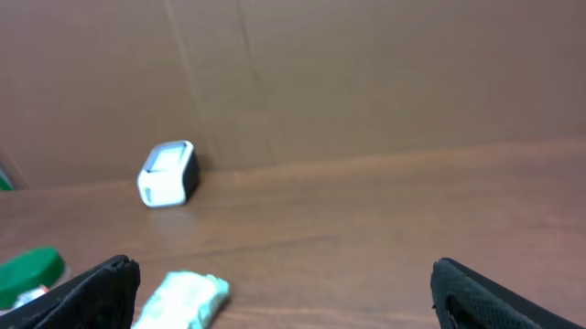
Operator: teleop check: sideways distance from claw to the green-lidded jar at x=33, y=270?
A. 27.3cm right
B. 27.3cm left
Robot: B
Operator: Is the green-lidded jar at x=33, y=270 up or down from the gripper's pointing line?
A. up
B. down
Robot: B
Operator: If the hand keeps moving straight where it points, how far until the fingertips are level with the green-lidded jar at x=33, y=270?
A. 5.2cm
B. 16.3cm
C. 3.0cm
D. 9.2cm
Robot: B
